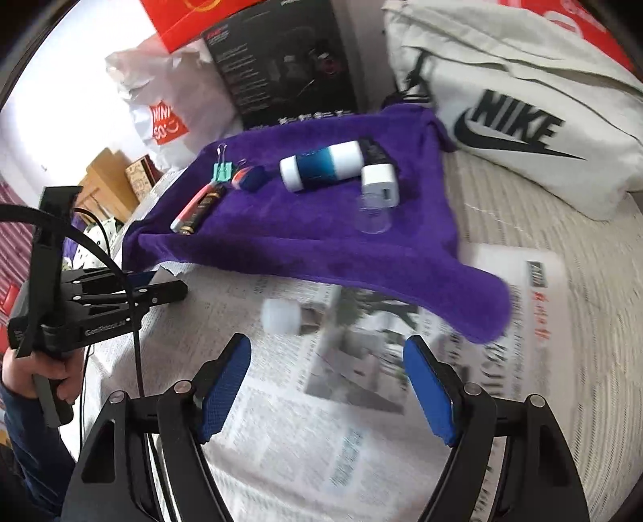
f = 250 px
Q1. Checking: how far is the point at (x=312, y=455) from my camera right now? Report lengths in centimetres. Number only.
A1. 11.1

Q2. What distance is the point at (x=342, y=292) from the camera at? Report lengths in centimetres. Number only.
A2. 17.0

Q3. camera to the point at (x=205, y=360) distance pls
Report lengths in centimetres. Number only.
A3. 16.3

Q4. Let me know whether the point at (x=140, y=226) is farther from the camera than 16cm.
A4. yes

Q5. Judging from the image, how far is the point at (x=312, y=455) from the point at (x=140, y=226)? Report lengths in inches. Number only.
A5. 11.9

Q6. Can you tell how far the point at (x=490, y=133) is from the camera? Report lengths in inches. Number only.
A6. 6.8

